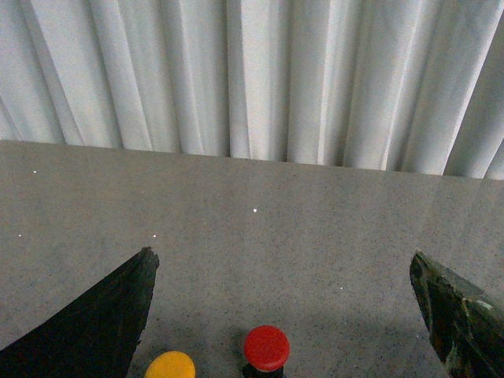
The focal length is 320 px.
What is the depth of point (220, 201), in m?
0.58
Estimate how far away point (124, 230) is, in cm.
50.7
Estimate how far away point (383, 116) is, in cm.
61.3
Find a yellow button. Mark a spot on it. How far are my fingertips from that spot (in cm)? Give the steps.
Where the fingertips would meet: at (279, 259), depth: about 10.2 cm
Yellow button: at (172, 364), depth: about 24.6 cm
Forward = object depth - fingertip depth = 24.6 - 10.2 = 14.4 cm
Right of the fingertips: about -7.2 cm
Down from the fingertips: about 11.3 cm
Straight-line distance = sqrt(forward^2 + right^2 + down^2) = sqrt(14.4^2 + (-7.2)^2 + 11.3^2) = 19.7 cm
